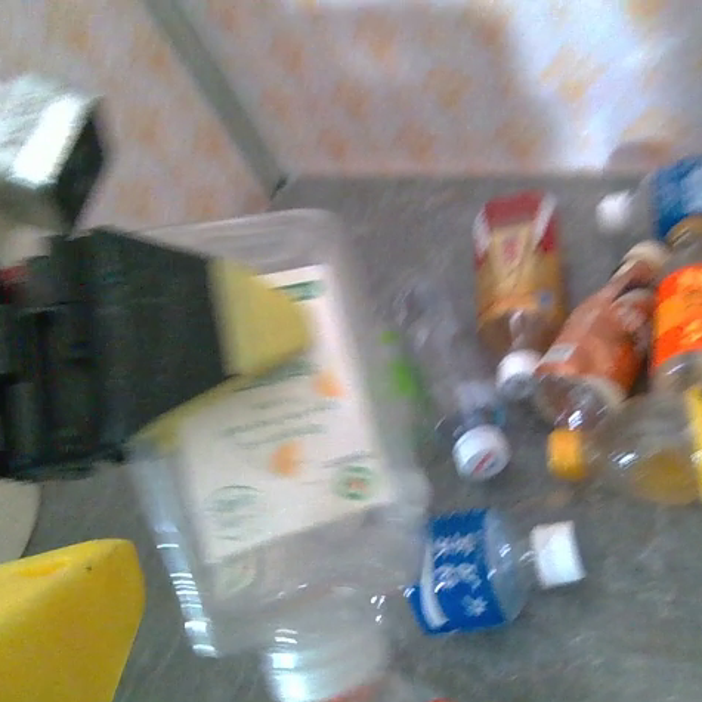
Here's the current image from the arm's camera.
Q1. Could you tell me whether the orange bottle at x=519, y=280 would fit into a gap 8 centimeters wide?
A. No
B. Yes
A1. B

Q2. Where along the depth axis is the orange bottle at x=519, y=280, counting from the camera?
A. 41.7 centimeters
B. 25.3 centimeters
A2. A

